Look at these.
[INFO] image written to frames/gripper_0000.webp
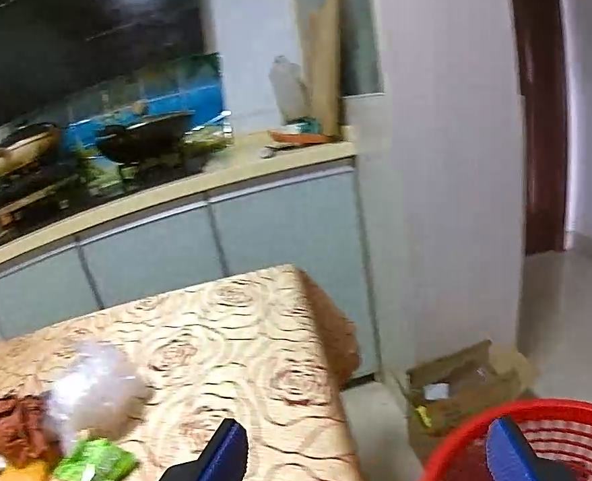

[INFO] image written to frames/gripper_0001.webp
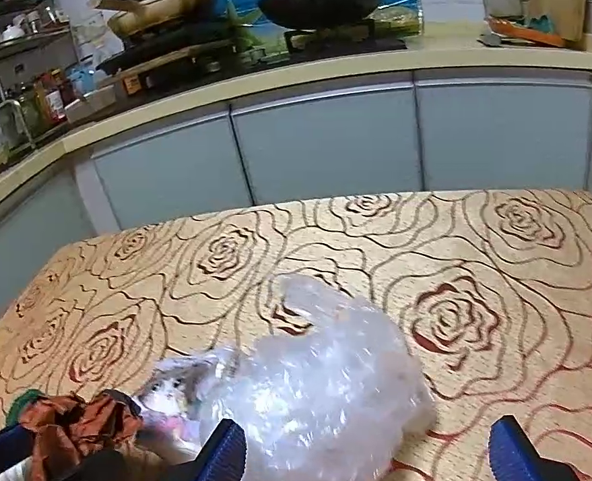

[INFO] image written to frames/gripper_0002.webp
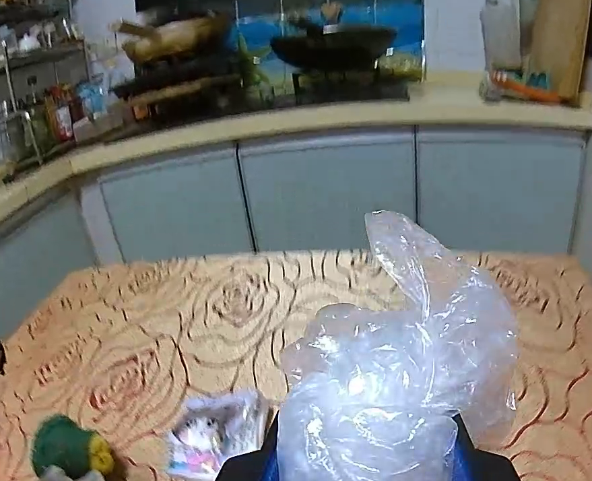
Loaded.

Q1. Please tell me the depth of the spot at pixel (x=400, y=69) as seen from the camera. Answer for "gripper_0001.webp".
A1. 72.6 centimetres

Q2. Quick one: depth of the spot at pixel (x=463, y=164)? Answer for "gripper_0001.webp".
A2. 79.5 centimetres

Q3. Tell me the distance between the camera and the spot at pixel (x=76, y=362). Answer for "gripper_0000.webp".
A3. 33.9 centimetres

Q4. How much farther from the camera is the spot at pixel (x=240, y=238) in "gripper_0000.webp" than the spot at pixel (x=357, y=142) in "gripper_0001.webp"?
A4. 25.8 centimetres

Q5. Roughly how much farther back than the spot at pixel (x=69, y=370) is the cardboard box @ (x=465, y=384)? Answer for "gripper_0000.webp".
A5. 56.7 centimetres

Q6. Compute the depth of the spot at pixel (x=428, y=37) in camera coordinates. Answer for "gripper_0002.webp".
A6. 117.3 centimetres

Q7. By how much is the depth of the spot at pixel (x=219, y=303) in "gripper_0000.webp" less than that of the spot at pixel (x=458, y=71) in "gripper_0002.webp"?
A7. 65.6 centimetres

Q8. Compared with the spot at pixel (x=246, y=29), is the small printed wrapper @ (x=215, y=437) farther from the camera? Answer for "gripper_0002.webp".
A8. no

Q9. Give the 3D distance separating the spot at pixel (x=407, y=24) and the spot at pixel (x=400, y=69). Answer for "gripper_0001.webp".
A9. 54.8 centimetres

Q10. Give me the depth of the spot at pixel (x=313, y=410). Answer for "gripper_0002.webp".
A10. 9.5 centimetres

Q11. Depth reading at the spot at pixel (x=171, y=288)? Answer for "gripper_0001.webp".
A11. 34.1 centimetres

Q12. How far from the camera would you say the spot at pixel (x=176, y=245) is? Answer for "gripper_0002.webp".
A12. 97.2 centimetres

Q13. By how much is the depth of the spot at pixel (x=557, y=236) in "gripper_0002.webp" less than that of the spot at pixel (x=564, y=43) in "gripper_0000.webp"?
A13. 81.7 centimetres

